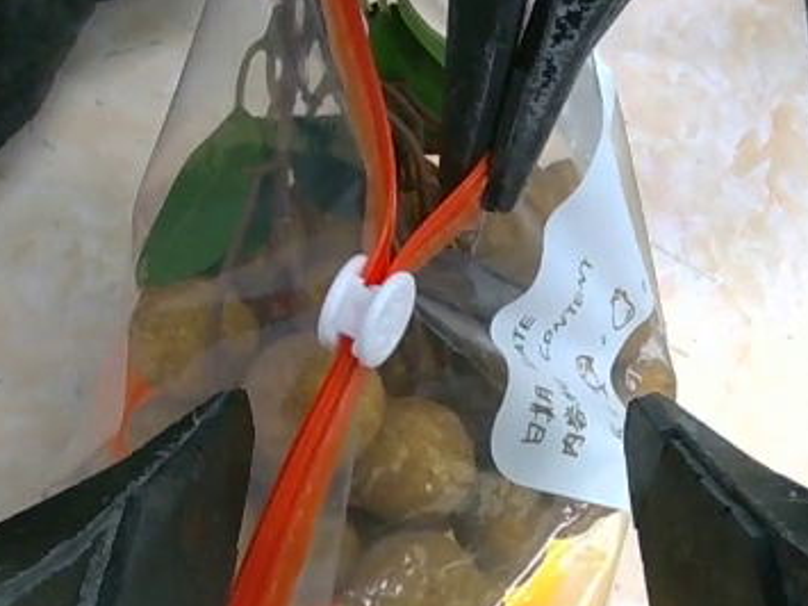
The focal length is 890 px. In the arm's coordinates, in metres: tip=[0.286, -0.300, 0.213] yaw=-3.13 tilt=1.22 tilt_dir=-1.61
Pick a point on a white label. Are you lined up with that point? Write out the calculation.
White label: at (583, 370)
Spot straight below the gripper: (423, 449)
Gap right in the image ≈ 0.033 m
Gap up in the image ≈ 0.018 m
Image right, in the arm's axes = (cos(yaw), sin(yaw)) = (cos(-3.13), sin(-3.13)) = (-1.000, -0.012)
Image up, in the arm's axes = (-sin(yaw), cos(yaw)) = (0.012, -1.000)
Move = gap right × image right + gap up × image up = 0.033 × (-1.000, -0.012) + 0.018 × (0.012, -1.000) = (-0.033, -0.018) m
Goal = tip + move = (0.286, -0.300) + (-0.033, -0.018) = (0.253, -0.318) m
Length of the move = √((-0.033)² + (-0.018)²) = 0.038 m
Lined up (within 0.02 m)? 0.038 ≥ 0.02, so no
